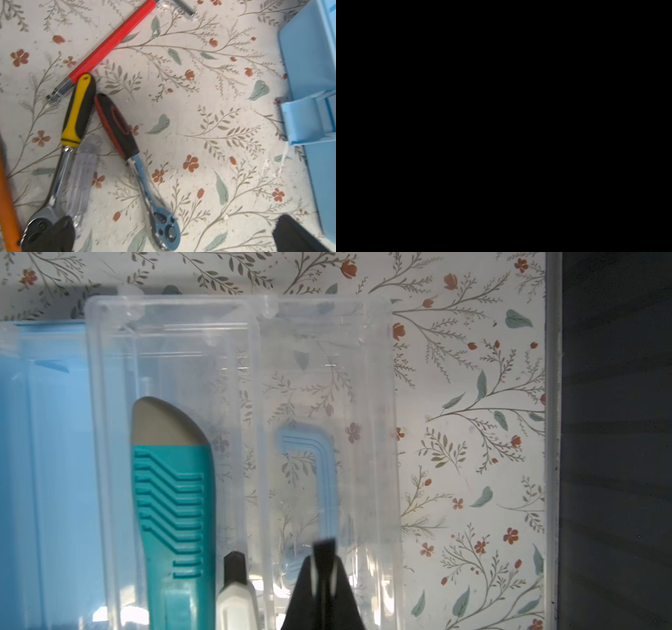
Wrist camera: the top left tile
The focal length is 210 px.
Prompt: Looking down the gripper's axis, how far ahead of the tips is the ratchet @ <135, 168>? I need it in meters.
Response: 0.08 meters

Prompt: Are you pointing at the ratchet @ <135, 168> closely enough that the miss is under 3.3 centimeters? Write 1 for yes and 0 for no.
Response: 0

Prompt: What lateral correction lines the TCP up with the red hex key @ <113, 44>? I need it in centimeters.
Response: left 6 centimeters

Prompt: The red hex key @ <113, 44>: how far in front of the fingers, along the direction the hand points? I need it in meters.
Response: 0.16 meters

